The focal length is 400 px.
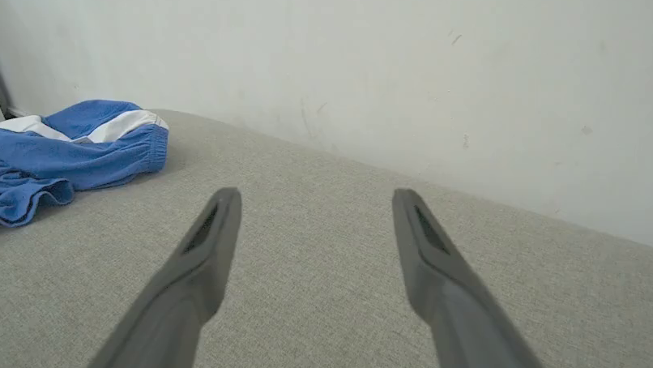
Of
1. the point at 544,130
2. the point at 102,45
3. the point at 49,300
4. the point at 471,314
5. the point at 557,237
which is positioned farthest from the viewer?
the point at 102,45

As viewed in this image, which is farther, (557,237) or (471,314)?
(557,237)

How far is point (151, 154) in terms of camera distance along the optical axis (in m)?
0.409

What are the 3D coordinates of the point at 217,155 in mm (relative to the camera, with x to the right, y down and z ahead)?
(-130, -34, 469)

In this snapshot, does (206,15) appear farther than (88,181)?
Yes

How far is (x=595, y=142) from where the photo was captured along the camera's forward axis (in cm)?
42.7

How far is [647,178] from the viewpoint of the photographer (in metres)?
0.417

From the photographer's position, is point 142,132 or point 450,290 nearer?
point 450,290

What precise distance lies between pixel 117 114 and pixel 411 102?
372 millimetres

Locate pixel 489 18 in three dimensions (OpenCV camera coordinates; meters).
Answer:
(0.177, -0.180, 0.423)

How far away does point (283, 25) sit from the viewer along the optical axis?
58.8cm

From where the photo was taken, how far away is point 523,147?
0.475 m

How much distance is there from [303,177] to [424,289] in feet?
1.130

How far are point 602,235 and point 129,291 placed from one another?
0.395 meters

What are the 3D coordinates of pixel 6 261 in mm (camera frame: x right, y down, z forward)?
(-259, 63, 318)

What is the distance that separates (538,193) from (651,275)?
19.4 centimetres

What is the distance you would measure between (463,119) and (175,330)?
1.589ft

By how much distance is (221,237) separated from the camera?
0.092 m

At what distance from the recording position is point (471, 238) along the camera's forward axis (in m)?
0.339

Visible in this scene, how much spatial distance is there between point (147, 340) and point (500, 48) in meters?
0.462

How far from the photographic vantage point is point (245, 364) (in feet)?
0.777

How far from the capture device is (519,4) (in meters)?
0.400

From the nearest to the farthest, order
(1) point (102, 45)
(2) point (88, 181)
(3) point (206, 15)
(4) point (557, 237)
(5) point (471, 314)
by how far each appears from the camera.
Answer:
(5) point (471, 314), (4) point (557, 237), (2) point (88, 181), (3) point (206, 15), (1) point (102, 45)
